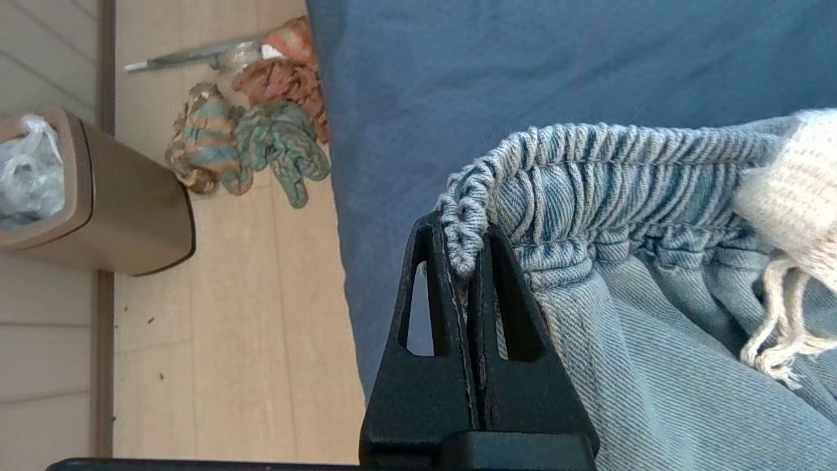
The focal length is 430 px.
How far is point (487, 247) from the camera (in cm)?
10.7
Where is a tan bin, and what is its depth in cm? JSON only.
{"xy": [120, 229], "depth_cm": 68.5}
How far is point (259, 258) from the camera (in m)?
0.853
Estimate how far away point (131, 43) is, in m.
1.003
